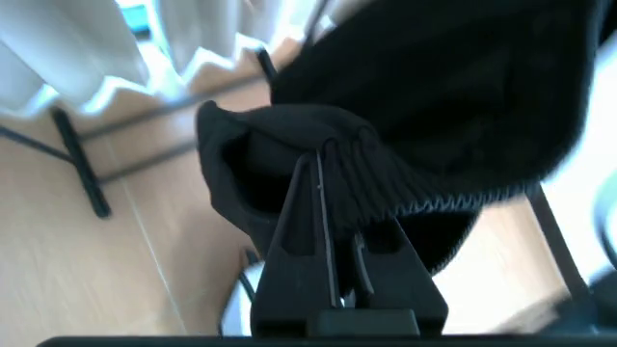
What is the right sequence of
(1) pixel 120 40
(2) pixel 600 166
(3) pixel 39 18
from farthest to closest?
1. (2) pixel 600 166
2. (1) pixel 120 40
3. (3) pixel 39 18

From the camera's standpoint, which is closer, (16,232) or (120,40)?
(120,40)

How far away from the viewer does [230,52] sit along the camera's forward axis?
3.921 feet

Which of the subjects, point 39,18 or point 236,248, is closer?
point 39,18

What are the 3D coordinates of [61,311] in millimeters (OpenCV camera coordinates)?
(-782, 443, 1002)

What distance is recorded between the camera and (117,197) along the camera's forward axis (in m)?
1.091

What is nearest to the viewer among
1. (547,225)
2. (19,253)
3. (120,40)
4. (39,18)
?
(39,18)

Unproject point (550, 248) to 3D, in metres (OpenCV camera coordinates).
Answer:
(1.180, 0.363, 1.515)

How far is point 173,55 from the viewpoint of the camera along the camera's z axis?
3.291 ft

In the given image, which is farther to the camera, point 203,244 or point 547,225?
point 547,225

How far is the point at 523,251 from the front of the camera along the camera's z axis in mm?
1481

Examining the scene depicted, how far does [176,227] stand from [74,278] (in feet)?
1.131

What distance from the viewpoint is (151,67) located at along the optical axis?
117.5 cm

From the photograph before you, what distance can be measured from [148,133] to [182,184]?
22.1cm

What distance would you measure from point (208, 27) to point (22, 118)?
690 mm

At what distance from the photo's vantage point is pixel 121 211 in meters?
1.088

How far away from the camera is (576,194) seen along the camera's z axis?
4.487 feet

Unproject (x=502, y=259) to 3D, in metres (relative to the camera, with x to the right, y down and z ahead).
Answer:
(0.900, 0.397, 1.441)

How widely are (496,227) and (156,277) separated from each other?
1.447m

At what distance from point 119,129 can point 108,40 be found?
35.3 centimetres

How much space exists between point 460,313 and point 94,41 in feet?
5.388

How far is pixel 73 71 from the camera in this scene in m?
0.920

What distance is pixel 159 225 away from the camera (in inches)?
43.90
